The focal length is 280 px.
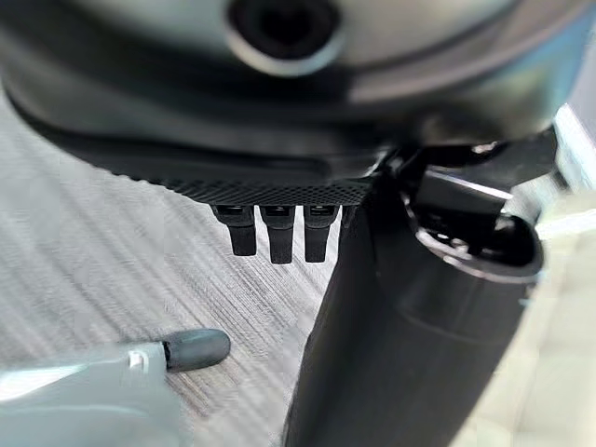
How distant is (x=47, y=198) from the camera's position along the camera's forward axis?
1.536 ft

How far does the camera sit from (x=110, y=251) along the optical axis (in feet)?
1.60

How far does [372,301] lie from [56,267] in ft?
1.92

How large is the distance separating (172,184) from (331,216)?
0.07 meters

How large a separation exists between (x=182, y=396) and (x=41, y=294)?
0.28 meters

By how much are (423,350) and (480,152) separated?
4.6 cm

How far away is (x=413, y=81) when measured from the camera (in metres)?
0.05

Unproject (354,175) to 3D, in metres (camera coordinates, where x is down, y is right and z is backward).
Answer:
(-0.014, 0.010, -0.066)

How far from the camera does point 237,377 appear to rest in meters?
0.53

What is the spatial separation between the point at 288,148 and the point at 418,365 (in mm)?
56

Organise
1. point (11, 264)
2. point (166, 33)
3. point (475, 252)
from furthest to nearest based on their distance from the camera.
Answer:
1. point (11, 264)
2. point (475, 252)
3. point (166, 33)

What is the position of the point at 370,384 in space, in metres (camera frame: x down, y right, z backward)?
(0.038, 0.015, -0.072)

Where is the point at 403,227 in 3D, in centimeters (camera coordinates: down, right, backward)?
(-0.1, 2.0, -6.2)

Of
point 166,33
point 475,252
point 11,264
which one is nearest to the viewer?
point 166,33

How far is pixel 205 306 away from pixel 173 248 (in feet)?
0.41

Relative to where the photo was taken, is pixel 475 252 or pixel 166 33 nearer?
pixel 166 33

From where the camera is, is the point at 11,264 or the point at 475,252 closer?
the point at 475,252

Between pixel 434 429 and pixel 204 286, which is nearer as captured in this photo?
pixel 434 429

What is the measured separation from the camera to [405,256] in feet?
0.20

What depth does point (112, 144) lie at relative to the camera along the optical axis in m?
0.06

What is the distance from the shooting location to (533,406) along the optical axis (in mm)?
450

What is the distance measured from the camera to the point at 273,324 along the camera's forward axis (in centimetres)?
57.3

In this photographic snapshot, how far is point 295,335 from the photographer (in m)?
0.59
